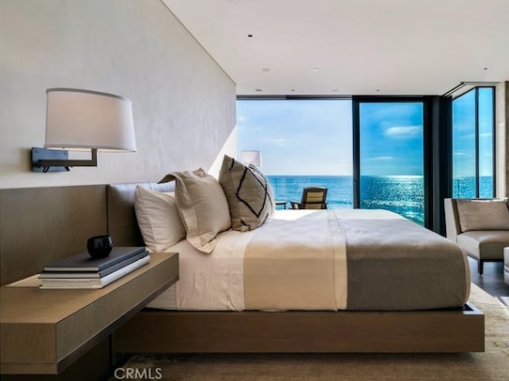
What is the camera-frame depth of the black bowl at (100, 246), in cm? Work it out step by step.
Opposite edges: (86, 246), (113, 246)
True size parallel to the image plane ~ 11.4 cm
Size in pixels = 113 - 86 = 27 px
Focal length ~ 320 px
Distance from the camera = focal length * true size / size in pixels = 320 * 11.4 / 27 = 135.1 cm
